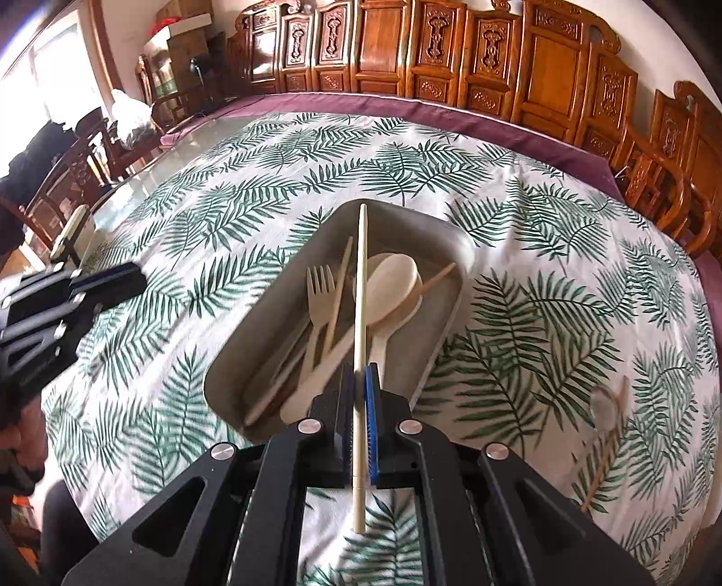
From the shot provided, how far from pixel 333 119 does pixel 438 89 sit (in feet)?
2.232

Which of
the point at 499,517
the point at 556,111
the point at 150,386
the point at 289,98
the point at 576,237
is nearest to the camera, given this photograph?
the point at 499,517

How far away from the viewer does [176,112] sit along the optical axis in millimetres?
1031

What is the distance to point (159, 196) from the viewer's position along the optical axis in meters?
0.404

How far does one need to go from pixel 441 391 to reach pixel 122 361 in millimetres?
325

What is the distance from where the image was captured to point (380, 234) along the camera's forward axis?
0.809 ft

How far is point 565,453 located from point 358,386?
0.608 feet

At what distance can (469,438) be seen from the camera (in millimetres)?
172

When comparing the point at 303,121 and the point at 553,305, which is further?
the point at 303,121

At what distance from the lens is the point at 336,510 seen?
0.496 ft

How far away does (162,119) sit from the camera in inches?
38.85

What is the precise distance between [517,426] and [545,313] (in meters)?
0.110

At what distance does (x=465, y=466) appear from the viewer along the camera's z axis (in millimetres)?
67

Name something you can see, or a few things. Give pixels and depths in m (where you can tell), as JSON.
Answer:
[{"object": "glass-topped table", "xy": [212, 131]}, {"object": "fork", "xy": [319, 289], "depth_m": 0.226}, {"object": "bag", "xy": [131, 117]}, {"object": "stick", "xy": [605, 460]}, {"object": "cream chopstick", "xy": [361, 289], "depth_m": 0.152}, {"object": "grey metal tray", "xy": [451, 246], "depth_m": 0.218}]

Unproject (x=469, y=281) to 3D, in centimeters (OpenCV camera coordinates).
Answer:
(10.3, -2.2, 24.5)

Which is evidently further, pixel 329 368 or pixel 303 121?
pixel 303 121

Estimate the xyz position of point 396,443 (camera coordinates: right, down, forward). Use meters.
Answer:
(0.011, 0.042, 0.075)

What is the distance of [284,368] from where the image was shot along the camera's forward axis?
0.678ft
